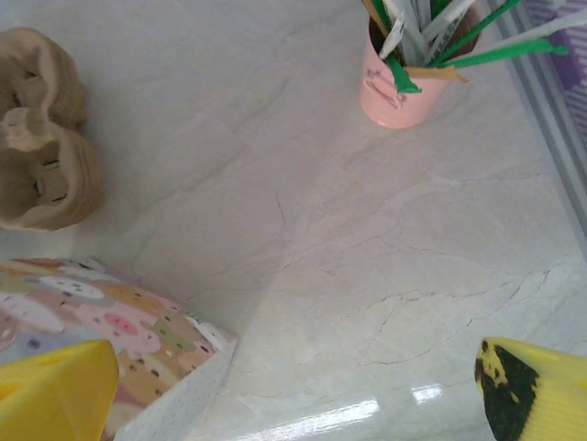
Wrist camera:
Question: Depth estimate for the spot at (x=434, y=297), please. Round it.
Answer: Roughly 39 cm.

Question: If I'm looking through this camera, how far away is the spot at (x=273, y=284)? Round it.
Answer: Roughly 41 cm.

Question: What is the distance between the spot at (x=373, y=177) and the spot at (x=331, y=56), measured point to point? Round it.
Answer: Roughly 16 cm.

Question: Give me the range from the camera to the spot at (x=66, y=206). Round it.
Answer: Roughly 36 cm.

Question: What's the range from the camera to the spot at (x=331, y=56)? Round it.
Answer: Roughly 43 cm.

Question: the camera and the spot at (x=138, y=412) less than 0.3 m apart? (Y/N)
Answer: Y.

